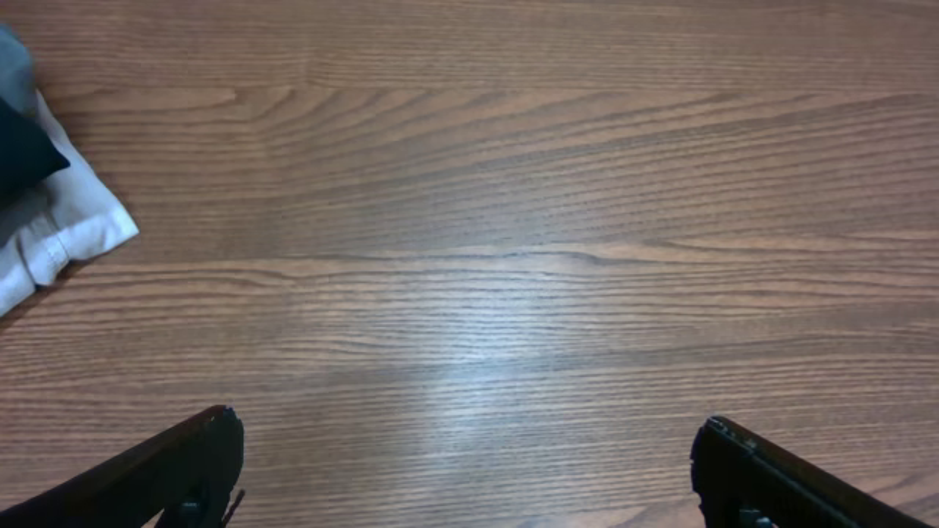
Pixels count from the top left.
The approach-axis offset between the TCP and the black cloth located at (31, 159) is 13.6 centimeters.
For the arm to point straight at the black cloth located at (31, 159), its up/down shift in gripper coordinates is 2.2 centimeters up.
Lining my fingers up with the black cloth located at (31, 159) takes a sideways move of 19.4 centimeters to the left.
